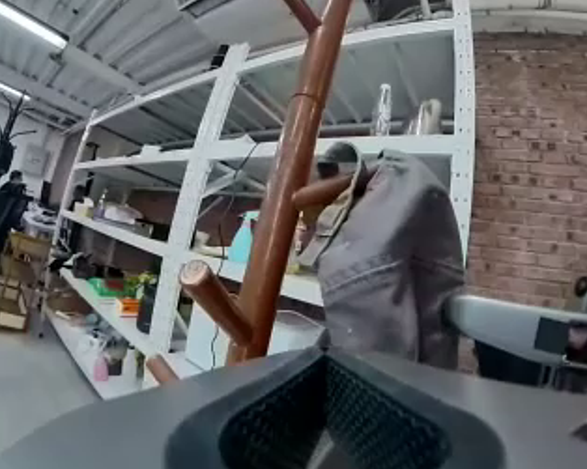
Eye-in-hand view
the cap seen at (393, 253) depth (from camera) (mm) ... 143
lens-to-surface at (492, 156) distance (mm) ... 1080
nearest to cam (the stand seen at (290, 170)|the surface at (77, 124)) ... stand seen at (290, 170)
